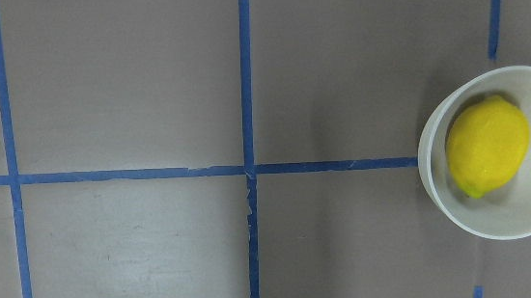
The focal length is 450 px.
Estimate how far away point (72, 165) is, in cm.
45.3
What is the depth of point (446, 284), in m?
0.48
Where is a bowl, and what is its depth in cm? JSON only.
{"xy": [499, 215], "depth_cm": 42.9}
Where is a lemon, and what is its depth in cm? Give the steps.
Position in the image: (487, 145)
Edge pixels: (469, 107), (506, 182)
Size in the image = √((506 - 469)² + (182 - 107)²) = 84 px
Real size ≈ 7.6 cm
Distance from the camera = focal length · real size / size in the image = 450 · 7.6 / 84 = 40.7 cm
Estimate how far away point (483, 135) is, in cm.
39.6
